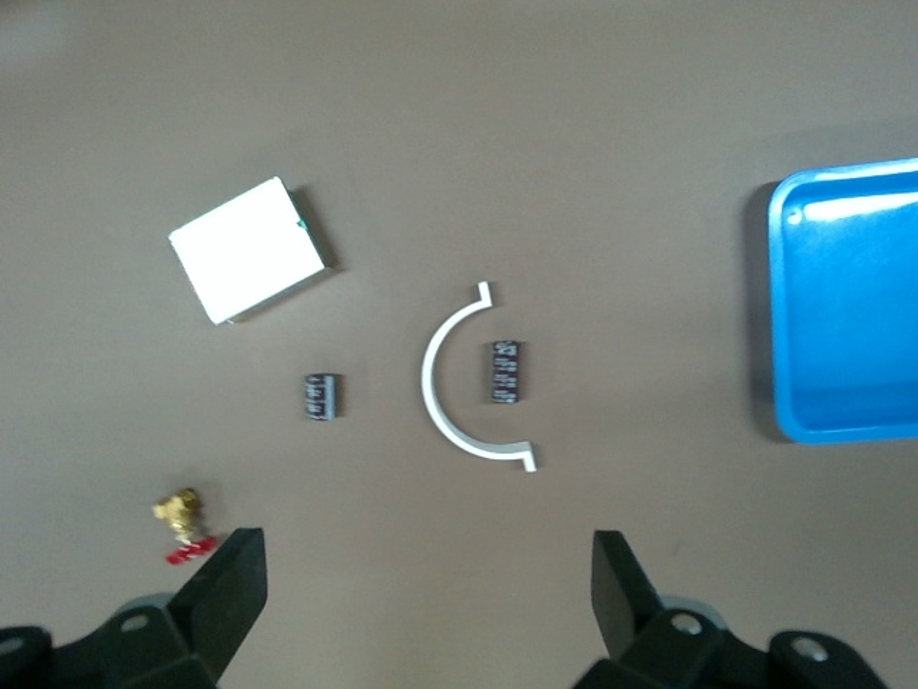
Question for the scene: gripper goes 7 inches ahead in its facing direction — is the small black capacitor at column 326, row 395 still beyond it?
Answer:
yep
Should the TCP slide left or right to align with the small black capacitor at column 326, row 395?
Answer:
left
